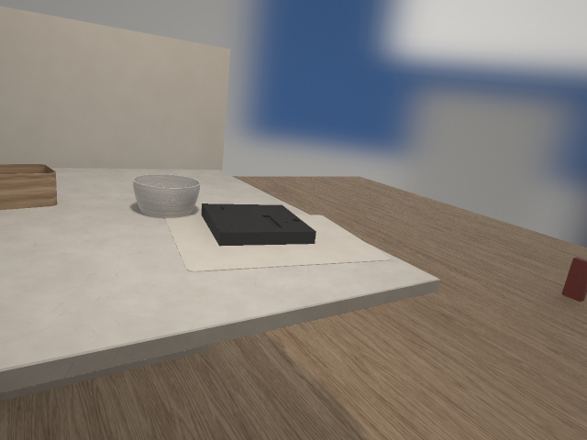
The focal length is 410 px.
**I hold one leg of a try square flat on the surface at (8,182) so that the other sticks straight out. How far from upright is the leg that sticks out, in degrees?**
Approximately 90 deg.

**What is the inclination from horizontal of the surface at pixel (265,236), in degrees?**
Approximately 88 deg.

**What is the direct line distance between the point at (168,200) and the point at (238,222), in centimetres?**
Approximately 17.3 centimeters.

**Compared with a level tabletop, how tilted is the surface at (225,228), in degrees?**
Approximately 2 deg.

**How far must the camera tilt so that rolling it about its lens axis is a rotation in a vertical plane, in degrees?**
Approximately 16 deg.

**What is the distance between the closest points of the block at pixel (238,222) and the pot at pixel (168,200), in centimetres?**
Approximately 1.4 centimeters.

